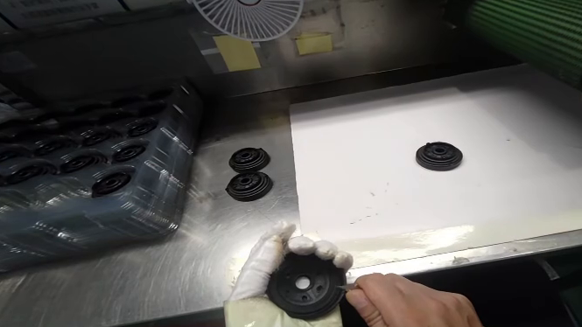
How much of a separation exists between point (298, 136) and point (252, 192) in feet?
0.543

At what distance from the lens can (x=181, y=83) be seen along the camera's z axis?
0.628m

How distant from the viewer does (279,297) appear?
0.694 ft

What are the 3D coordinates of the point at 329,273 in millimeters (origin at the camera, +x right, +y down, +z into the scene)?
(32, 123, 225)

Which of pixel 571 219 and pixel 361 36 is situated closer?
pixel 571 219

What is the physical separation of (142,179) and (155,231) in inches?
3.49

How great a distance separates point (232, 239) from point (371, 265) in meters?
0.173

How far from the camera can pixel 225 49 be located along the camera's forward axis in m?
0.637

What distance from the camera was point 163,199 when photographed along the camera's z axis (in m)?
0.392

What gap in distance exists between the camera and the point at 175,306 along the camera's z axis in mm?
307

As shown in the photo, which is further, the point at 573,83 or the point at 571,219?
the point at 571,219

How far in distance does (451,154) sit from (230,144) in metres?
0.370

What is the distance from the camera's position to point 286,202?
1.238ft

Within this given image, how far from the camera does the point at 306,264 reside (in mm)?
230

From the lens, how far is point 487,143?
36.0 cm

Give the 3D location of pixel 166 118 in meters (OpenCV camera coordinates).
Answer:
(-0.200, -0.098, 0.506)

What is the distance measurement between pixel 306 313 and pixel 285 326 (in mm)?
28

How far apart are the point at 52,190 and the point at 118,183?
0.123m

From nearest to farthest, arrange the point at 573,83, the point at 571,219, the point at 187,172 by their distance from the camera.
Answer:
the point at 573,83 < the point at 571,219 < the point at 187,172

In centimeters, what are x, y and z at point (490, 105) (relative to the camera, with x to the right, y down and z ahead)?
(34.7, -13.5, 42.8)

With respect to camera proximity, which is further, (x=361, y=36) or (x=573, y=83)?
(x=361, y=36)

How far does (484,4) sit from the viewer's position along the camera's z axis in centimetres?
32.0

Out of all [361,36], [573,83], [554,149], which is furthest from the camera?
[361,36]
